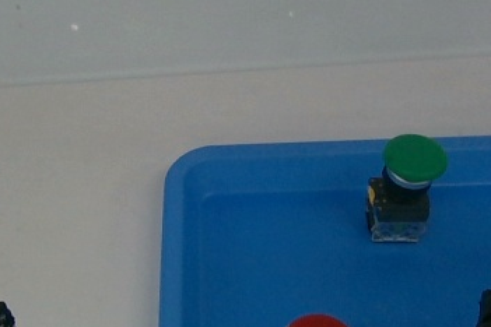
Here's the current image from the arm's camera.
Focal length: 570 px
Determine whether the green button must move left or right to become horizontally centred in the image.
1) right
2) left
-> 2
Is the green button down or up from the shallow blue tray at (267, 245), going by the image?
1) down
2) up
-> 2
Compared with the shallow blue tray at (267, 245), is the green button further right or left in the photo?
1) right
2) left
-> 1
